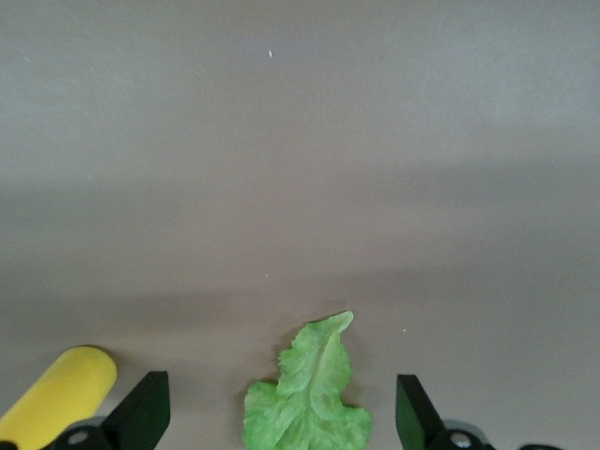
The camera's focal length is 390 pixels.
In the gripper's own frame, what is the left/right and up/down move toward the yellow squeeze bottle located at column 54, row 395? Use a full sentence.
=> In the gripper's own frame, pointing the fingers straight at the yellow squeeze bottle located at column 54, row 395 calls for a shift of 6.5 inches to the left and 2.3 inches down.
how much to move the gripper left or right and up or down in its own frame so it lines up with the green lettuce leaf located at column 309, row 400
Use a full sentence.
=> The in-plane displacement from the gripper axis to the green lettuce leaf located at column 309, row 400 amounts to 0.4 inches to the right and 3.9 inches down.
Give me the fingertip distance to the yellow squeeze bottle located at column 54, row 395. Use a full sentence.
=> Measured at the fingertips, my distance to the yellow squeeze bottle located at column 54, row 395 is 7.9 inches.
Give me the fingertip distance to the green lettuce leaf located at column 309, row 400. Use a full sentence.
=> Measured at the fingertips, my distance to the green lettuce leaf located at column 309, row 400 is 7.5 inches.
